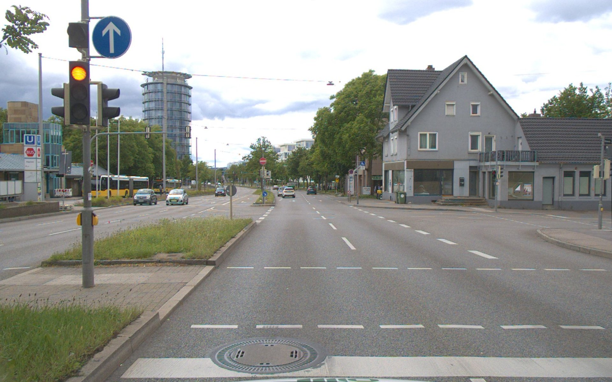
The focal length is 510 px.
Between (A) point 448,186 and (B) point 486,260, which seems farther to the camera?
(A) point 448,186

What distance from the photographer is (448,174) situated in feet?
152

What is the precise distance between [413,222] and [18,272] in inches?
683

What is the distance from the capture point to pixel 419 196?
43946 millimetres

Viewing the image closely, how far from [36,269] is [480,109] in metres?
40.4

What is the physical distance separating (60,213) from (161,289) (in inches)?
1140

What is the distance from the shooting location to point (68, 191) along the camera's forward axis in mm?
63443

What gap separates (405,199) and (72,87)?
38383 mm

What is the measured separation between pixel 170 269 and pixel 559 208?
37.9 meters

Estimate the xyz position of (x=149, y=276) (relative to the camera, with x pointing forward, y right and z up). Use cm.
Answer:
(861, -271, -142)

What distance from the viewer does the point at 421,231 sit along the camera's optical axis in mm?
18322

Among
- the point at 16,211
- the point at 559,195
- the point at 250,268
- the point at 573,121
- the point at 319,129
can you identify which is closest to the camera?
the point at 250,268

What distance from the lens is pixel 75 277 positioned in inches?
337

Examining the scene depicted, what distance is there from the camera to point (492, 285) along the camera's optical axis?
840cm

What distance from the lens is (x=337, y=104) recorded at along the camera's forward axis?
61824mm

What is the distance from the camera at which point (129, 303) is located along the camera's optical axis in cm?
662

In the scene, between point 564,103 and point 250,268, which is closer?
point 250,268

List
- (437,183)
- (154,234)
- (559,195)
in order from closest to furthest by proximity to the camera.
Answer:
(154,234) < (559,195) < (437,183)

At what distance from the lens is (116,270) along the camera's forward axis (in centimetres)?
925

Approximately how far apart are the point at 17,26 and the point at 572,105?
2146 inches

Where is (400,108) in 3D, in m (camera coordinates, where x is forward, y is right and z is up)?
(47.17, 8.18, 6.95)

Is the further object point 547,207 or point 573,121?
point 573,121

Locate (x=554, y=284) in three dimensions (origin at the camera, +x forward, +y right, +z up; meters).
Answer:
(8.53, 4.03, -1.53)
